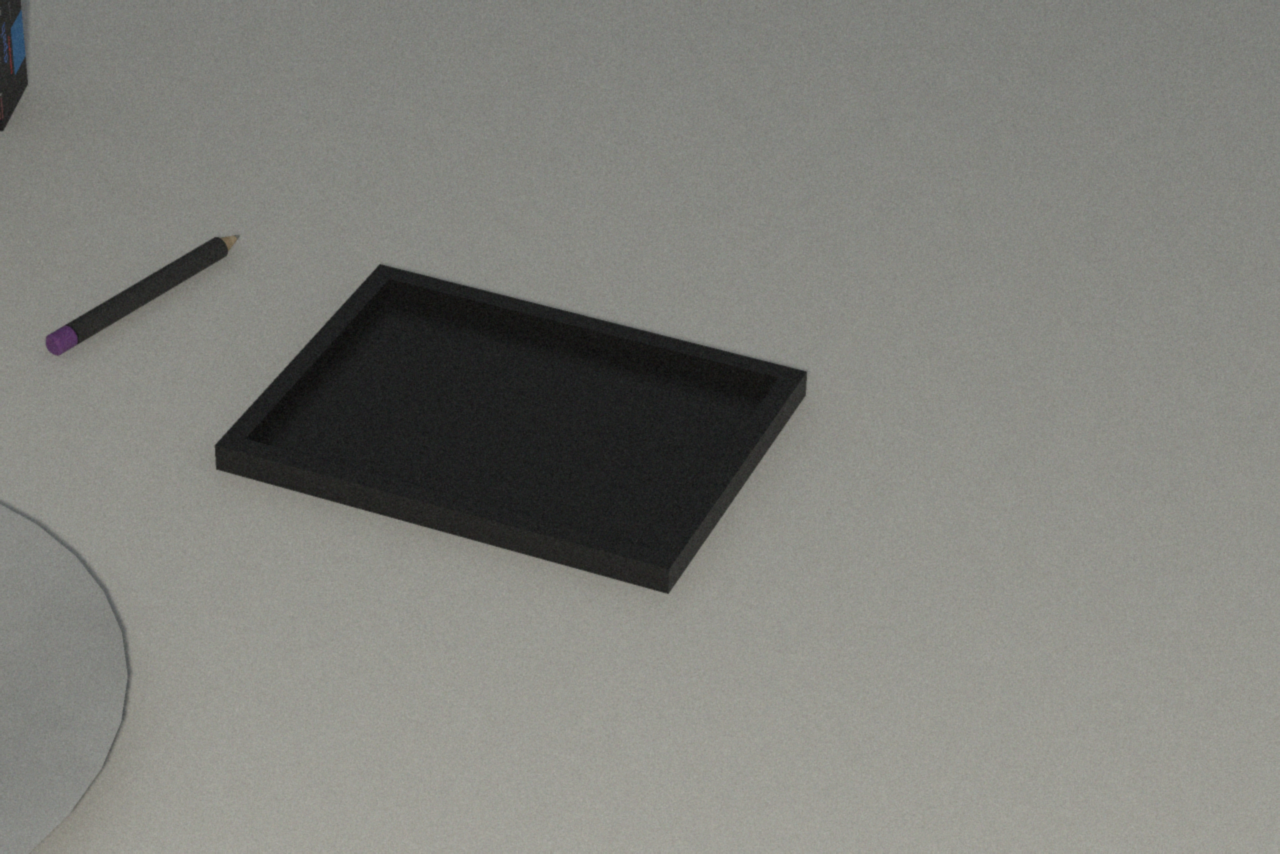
Distance of the tray at (517, 426) from the lens, in metres?
Answer: roughly 1.25 metres
Distance of the pen at (138, 294) from the lens, in metres?
Answer: roughly 1.31 metres
Distance of the spot at (984, 2) from the lens, in metres?
Answer: roughly 1.52 metres
Distance of the spot at (18, 594) from the lens, in metres?
Answer: roughly 1.16 metres
Distance of the spot at (1125, 699) from the lens, in metres?
Answer: roughly 1.14 metres
Distance of the spot at (1275, 162) from the lens, in metres?
Answer: roughly 1.41 metres
the depth at the spot at (458, 336), in metres?
Answer: roughly 1.30 metres
